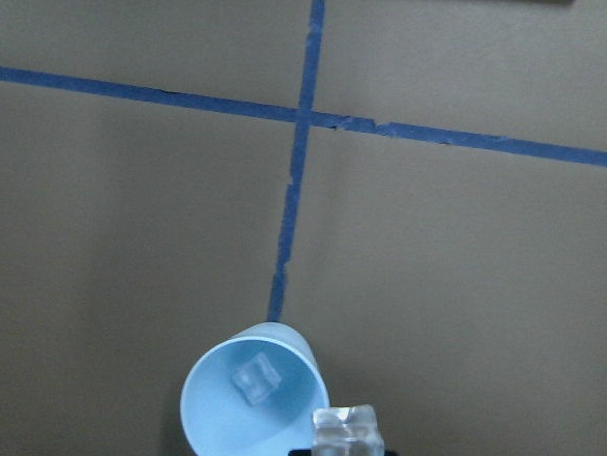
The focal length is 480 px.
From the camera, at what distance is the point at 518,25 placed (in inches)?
12.54

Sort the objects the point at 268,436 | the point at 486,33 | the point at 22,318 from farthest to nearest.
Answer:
the point at 22,318
the point at 486,33
the point at 268,436

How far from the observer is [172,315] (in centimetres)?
33.6

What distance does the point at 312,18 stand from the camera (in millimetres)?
326

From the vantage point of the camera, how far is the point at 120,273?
1.108ft

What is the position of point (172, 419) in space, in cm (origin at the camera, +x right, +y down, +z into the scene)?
(-9.2, 13.4, 33.8)

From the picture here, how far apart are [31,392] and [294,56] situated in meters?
0.302

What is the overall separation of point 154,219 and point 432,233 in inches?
7.56

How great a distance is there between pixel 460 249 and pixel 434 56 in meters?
0.131

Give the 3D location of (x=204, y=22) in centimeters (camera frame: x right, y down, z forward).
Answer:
(-6.9, -14.3, 33.0)

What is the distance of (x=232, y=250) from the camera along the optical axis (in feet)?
1.092

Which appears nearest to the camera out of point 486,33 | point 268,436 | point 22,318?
point 268,436

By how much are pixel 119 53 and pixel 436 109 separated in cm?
22.3

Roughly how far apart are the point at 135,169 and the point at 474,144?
0.769ft

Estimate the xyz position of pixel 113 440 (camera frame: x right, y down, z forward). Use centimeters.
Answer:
(-13.4, 15.1, 34.0)

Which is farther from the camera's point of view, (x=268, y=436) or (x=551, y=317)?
(x=551, y=317)

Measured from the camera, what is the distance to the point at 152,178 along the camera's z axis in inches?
13.18

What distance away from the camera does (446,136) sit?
323 mm

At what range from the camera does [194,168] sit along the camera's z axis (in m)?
0.333

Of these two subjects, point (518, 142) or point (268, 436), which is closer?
point (268, 436)

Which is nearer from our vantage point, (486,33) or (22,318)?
(486,33)

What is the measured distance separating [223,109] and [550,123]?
22.1 centimetres

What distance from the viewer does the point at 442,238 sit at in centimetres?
32.5
